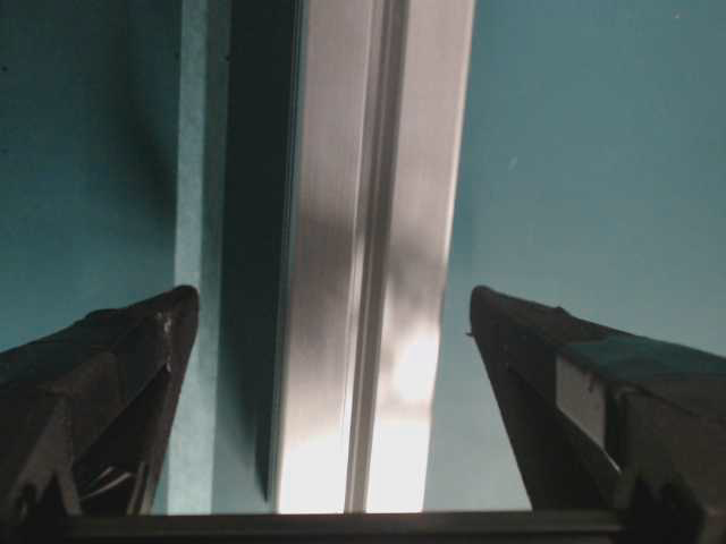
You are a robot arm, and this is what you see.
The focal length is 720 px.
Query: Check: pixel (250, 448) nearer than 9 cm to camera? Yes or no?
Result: No
